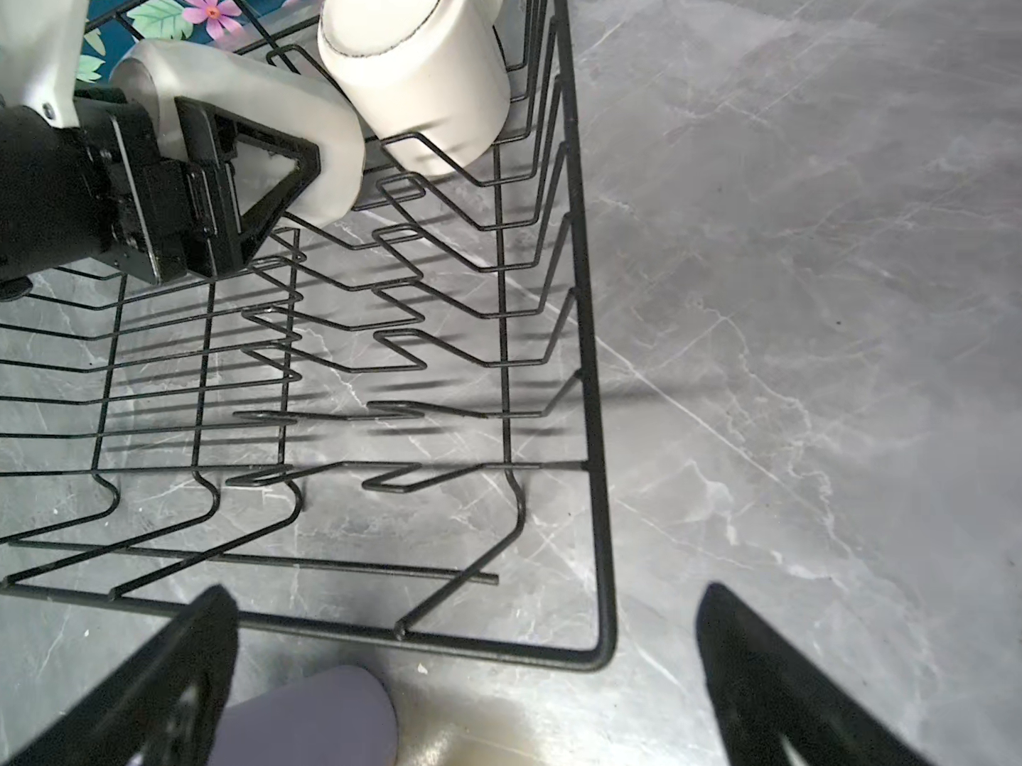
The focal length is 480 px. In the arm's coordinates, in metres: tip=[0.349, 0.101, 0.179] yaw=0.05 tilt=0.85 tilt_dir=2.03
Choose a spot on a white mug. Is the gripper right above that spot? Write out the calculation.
White mug: pixel (219, 85)
Where the gripper would land: (590, 542)
Gap right in the picture ≈ -0.120 m
Gap up in the picture ≈ 0.179 m
Picture right, in the arm's axes = (cos(yaw), sin(yaw)) = (cos(0.05), sin(0.05)) = (0.999, 0.050)
Picture up, in the arm's axes = (-sin(yaw), cos(yaw)) = (-0.050, 0.999)
Move = gap right * picture right + gap up * picture up = -0.120 * (0.999, 0.050) + 0.179 * (-0.050, 0.999) = (-0.129, 0.173) m
Target = tip + move = (0.349, 0.101) + (-0.129, 0.173) = (0.220, 0.274) m
Distance to move = sqrt((-0.129)^2 + 0.173^2) = 0.216 m
Lined up (within 0.02 m)? 0.216 >= 0.02, so no
